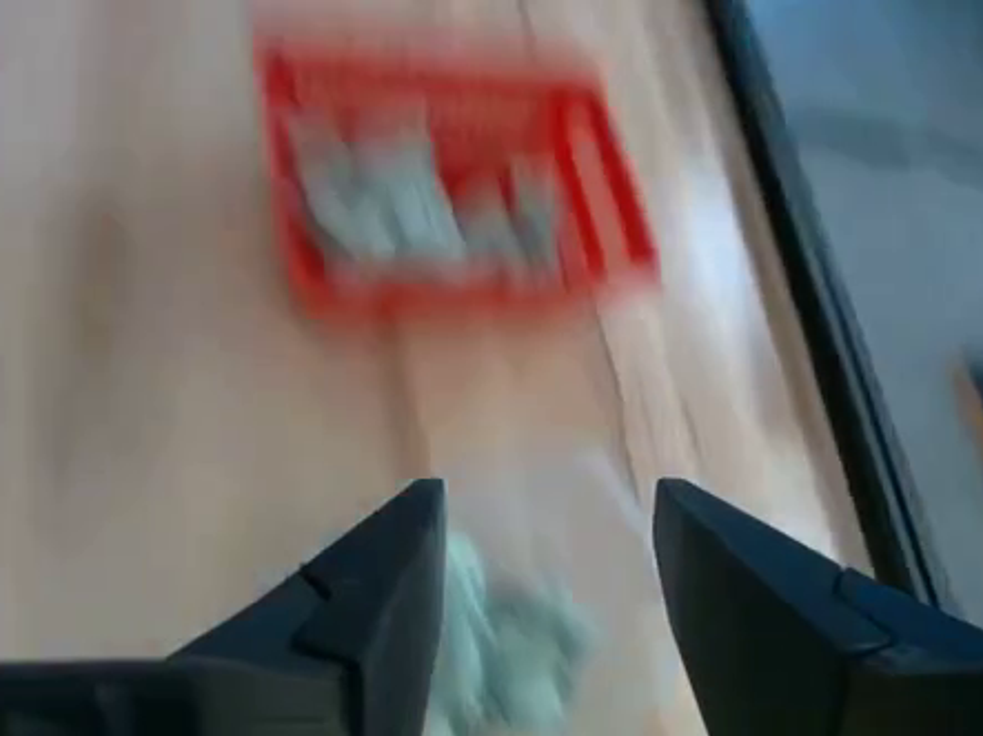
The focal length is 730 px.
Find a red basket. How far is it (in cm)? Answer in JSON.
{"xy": [453, 196], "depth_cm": 32.1}
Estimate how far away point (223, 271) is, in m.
0.276
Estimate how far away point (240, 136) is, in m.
0.298
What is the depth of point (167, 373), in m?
0.256
